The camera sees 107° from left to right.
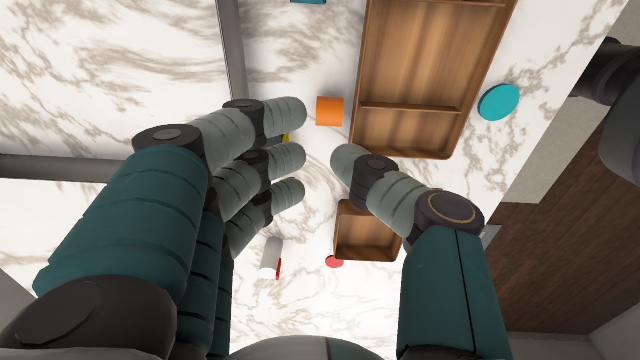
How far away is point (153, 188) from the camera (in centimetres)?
7.7

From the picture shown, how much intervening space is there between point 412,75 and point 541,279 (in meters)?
2.928

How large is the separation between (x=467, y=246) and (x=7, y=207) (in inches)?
34.27

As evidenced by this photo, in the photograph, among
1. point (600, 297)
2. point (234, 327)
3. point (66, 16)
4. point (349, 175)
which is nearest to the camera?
point (349, 175)

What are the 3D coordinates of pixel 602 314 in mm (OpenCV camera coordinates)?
(3067, 1460, 2601)

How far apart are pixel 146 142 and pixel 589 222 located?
274.6 cm

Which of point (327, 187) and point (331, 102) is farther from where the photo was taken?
point (327, 187)

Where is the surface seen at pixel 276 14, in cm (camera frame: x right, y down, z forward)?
(-5.8, -21.9, 31.7)

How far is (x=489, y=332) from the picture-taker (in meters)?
0.078

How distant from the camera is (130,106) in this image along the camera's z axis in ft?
1.289

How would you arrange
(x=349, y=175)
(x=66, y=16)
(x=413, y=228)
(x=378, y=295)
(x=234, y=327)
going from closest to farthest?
(x=413, y=228) < (x=349, y=175) < (x=66, y=16) < (x=378, y=295) < (x=234, y=327)

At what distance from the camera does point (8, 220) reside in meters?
0.555

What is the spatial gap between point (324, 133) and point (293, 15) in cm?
17.3

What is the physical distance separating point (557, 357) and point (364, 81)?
4.095 metres

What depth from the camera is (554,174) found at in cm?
155.8

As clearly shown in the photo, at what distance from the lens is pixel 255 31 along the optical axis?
1.078ft

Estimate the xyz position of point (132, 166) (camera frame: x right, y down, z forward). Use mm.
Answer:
(-68, -5, 87)

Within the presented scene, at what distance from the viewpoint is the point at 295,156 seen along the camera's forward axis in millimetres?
187

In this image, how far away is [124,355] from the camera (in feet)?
0.142

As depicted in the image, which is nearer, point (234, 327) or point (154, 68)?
point (154, 68)

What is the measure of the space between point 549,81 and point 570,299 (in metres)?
3.329

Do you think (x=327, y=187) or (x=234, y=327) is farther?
(x=234, y=327)

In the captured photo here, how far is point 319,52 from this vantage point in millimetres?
342
